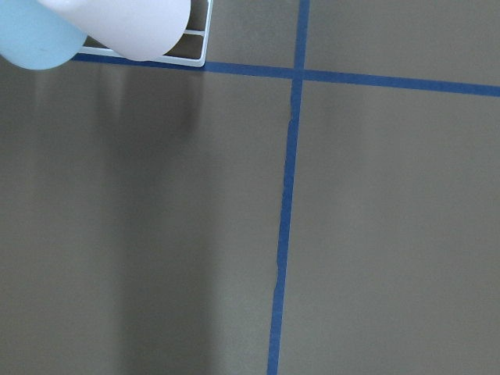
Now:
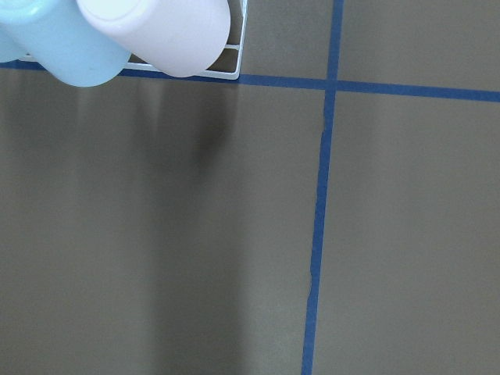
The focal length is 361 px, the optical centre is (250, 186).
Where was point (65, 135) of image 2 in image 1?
[21, 123]
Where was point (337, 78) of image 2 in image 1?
[304, 67]
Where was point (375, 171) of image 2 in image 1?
[342, 161]
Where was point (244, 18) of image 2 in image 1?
[209, 4]
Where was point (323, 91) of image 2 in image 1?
[290, 80]
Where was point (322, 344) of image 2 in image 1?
[288, 336]
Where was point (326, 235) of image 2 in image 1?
[293, 226]
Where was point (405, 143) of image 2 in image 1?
[371, 133]
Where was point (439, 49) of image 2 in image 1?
[405, 40]
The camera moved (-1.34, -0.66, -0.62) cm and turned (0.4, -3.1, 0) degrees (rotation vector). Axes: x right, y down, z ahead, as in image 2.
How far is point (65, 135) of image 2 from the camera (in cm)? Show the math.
Same point in image 1: (21, 123)
Lens distortion: small
Without the rotation = (21, 123) rotated by (-0.4, 3.1, 0) degrees = (48, 128)
Disparity in x = 48 - 65 = -17 px
Pixels from centre = 48 - 250 = -202 px
Depth = (focal length · move right - pixels from centre · move ahead) / disparity = (361 · (-1.34) - (-202) · (-0.62)) / (-17) = (-483.74 - 125.24) / (-17) = -608.98 / (-17) = 35.8 cm
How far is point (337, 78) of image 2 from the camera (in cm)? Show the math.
Same point in image 1: (304, 67)
Lens distortion: small
Without the rotation = (304, 67) rotated by (-0.4, 3.1, 0) degrees = (324, 69)
Disparity in x = 324 - 337 = -13 px
Pixels from centre = 324 - 250 = 74 px
Depth = (focal length · move right - pixels from centre · move ahead) / disparity = (361 · (-1.34) - 74 · (-0.62)) / (-13) = (-483.74 - (-45.88)) / (-13) = -437.86 / (-13) = 33.7 cm
